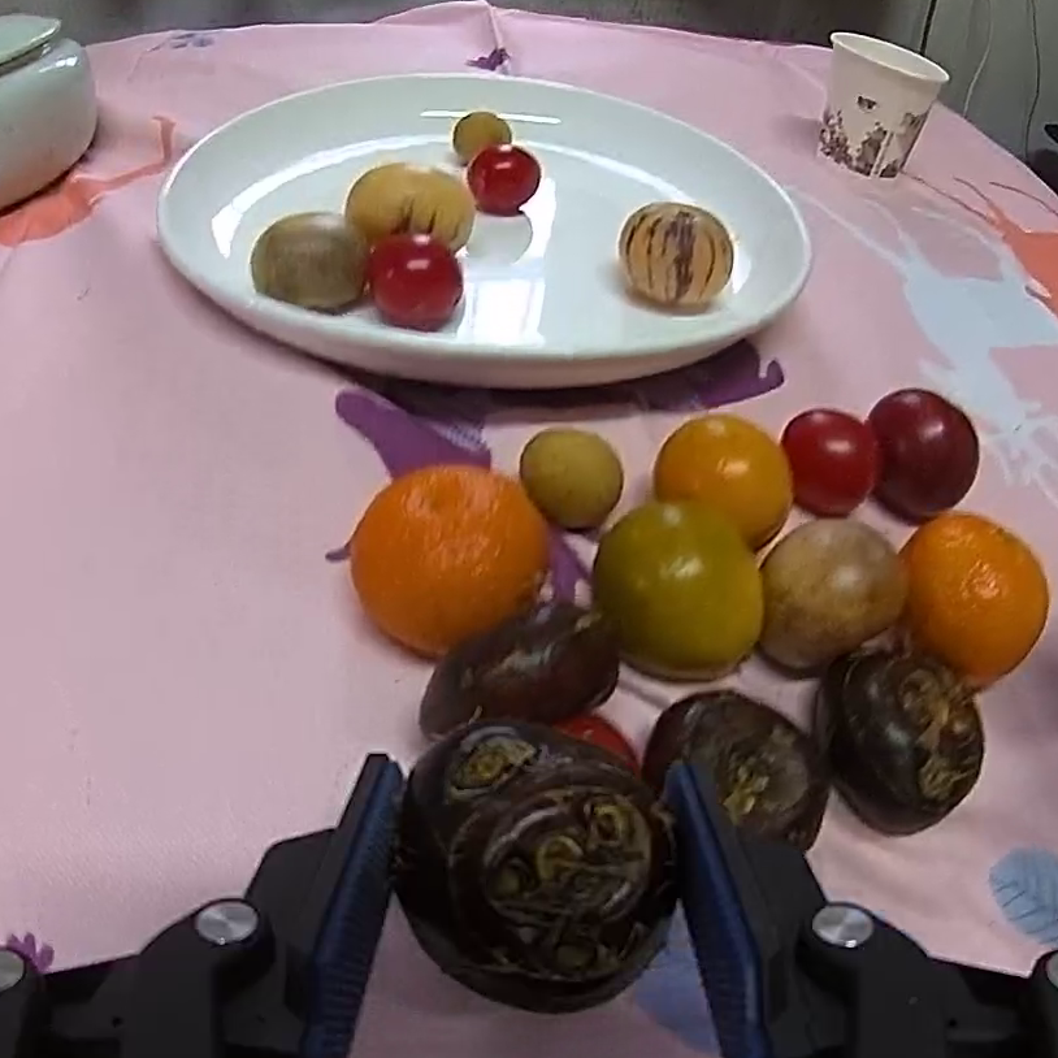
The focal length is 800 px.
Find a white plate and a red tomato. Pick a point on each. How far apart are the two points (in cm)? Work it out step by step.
White plate: pixel (549, 316), depth ≈ 27.2 cm
Red tomato: pixel (412, 274), depth ≈ 23.9 cm
Gap in the image plane ≈ 4.4 cm
Depth gap = 27.2 − 23.9 = 3.3 cm
Total distance = √(gap in the image plane² + depth gap²) = √(4.4² + 3.3²) = 5.5 cm
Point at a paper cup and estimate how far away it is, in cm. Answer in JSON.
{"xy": [881, 87], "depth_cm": 35.3}
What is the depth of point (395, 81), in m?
0.350
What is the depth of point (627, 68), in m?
0.455
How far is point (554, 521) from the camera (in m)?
0.213
